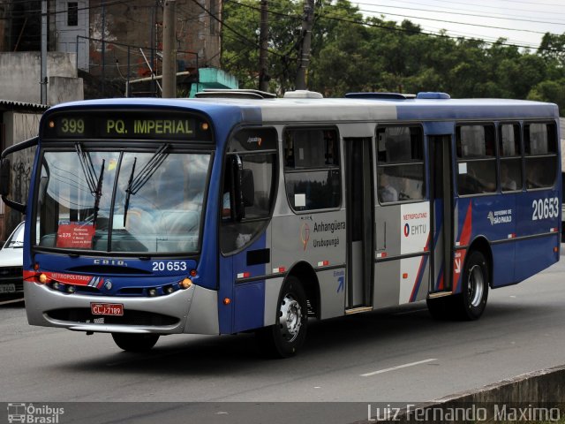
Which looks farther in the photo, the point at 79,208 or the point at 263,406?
the point at 79,208

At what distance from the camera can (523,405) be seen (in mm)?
8336

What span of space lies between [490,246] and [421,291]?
1.99 m

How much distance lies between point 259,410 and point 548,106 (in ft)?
33.6

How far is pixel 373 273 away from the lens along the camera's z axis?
1404 centimetres

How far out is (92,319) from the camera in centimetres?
1166

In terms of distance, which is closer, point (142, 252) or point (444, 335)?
point (142, 252)

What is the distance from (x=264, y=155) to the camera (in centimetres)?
1233

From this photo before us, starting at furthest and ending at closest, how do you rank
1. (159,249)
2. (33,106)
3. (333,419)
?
(33,106)
(159,249)
(333,419)

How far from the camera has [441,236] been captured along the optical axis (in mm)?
15664

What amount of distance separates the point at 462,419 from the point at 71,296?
5.27 m

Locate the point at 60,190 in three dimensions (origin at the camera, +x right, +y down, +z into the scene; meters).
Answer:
(-2.24, -0.22, 12.03)

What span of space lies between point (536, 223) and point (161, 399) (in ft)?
29.9

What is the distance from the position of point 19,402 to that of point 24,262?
245cm

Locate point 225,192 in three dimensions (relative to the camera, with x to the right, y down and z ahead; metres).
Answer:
(-0.55, -0.19, 11.57)

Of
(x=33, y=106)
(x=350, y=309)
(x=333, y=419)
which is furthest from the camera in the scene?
(x=33, y=106)

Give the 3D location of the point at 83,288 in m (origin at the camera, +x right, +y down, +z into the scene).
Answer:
(-1.96, 0.75, 11.72)

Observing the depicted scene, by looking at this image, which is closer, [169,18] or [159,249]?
[159,249]

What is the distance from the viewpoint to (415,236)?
15000 mm

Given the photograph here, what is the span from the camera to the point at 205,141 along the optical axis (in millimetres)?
11578

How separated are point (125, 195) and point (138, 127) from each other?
2.34ft

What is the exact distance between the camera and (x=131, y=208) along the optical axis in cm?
1155

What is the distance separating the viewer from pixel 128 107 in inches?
465
